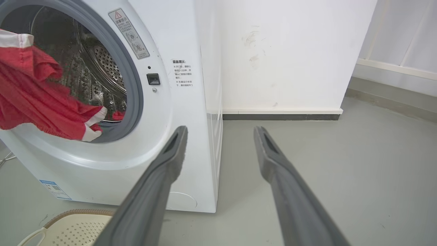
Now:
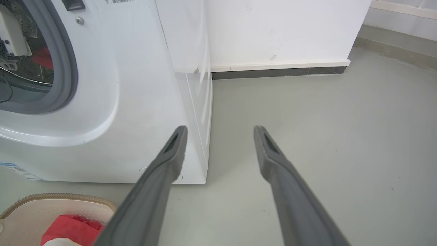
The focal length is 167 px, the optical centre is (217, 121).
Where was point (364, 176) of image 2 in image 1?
[357, 213]
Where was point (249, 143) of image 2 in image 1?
[254, 178]
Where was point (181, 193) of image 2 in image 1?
[193, 220]
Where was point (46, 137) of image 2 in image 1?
[96, 162]
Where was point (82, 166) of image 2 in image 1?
[115, 188]
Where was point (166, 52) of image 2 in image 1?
[204, 111]
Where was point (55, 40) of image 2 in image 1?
[134, 99]
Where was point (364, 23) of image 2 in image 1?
[355, 77]
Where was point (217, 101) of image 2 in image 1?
[227, 139]
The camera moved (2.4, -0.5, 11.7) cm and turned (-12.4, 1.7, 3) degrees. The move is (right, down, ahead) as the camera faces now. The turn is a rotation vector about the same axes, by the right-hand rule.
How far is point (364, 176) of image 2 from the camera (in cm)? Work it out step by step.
Match in image 1: (357, 213)
Lens distortion: too large to triangulate
Estimated depth ≈ 47.9 cm
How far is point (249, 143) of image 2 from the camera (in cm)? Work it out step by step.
Match in image 1: (254, 178)
Lens distortion: small
Without the rotation = (254, 178) rotated by (12.4, -1.7, -3) degrees = (249, 138)
Parallax in y = 138 − 143 = -5 px, too small to triangulate
Estimated depth ≈ 60.5 cm
